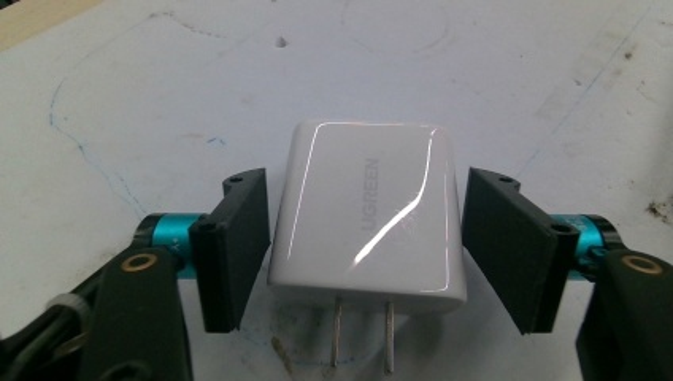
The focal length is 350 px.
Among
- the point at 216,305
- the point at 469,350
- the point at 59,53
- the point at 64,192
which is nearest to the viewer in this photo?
the point at 216,305

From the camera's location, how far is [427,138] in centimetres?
8.5

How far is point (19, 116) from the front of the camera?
14.0 cm

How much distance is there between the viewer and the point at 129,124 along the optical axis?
13.7cm

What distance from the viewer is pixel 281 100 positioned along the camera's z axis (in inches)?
5.52

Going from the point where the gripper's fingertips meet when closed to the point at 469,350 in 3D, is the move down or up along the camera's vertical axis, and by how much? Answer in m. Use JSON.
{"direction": "down", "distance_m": 0.037}

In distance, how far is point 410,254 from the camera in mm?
76

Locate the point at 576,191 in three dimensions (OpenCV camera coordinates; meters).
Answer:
(0.082, 0.000, 0.117)

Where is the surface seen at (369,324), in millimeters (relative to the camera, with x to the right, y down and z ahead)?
(9, 38, 99)

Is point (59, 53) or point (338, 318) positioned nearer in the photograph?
point (338, 318)

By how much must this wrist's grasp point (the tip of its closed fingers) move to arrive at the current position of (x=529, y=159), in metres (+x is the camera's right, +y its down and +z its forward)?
(0.060, -0.019, 0.010)

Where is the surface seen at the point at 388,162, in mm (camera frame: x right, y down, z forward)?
(12, -7, 82)

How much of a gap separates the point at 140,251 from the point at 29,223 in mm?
83

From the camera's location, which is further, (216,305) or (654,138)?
(654,138)

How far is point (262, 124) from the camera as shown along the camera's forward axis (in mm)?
135

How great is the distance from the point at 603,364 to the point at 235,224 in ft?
0.242

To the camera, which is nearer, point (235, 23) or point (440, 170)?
point (440, 170)

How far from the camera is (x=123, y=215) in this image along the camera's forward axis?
0.118 meters

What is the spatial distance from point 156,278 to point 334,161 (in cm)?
4.7

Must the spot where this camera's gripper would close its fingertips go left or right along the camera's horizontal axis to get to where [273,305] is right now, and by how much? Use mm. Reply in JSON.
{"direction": "left", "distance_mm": 28}

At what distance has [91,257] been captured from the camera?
11.1cm

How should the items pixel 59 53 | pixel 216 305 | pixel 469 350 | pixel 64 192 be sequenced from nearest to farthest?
pixel 216 305, pixel 469 350, pixel 64 192, pixel 59 53

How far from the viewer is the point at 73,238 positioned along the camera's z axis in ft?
0.374

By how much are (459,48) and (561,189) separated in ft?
0.246

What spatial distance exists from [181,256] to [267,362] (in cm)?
4.2

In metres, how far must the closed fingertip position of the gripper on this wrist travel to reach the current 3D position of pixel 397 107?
0.049

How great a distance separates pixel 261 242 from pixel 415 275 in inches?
1.57
